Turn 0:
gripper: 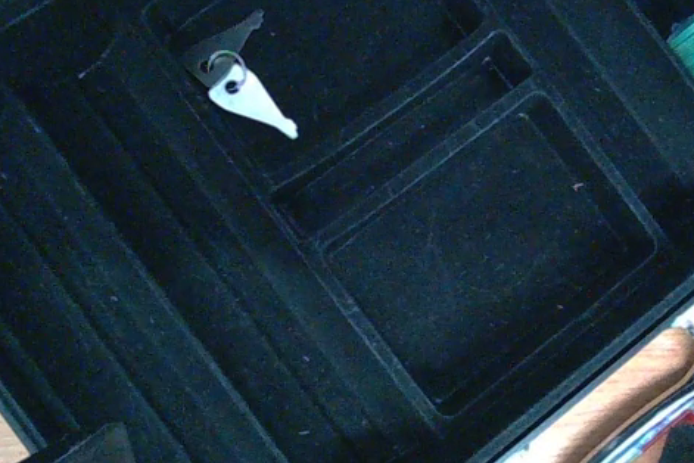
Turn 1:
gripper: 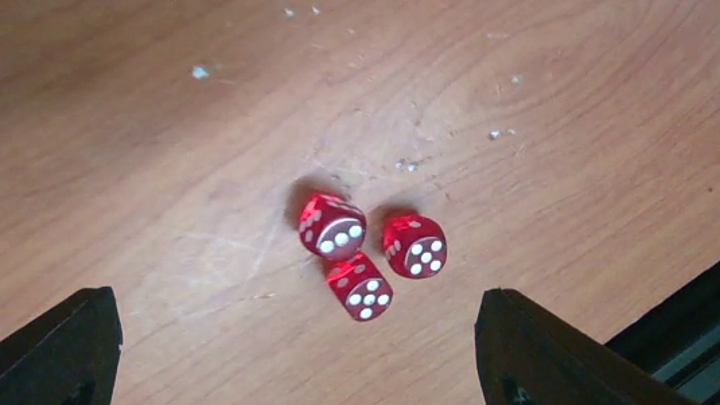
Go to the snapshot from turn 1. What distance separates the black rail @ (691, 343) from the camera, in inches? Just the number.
9.4
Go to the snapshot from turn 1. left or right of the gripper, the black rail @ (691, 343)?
right
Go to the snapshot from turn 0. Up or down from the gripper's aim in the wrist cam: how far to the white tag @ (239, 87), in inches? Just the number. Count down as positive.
-1.5
